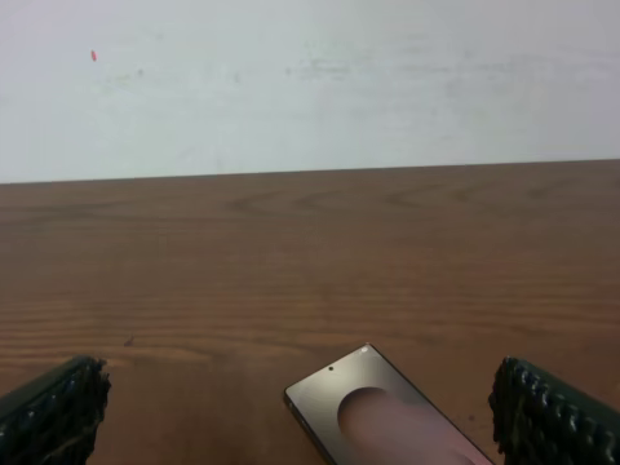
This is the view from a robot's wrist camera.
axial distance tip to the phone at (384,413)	11.4 centimetres.
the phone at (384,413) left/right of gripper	Right.
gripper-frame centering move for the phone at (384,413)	Right 5.1 centimetres; down 14.4 centimetres.
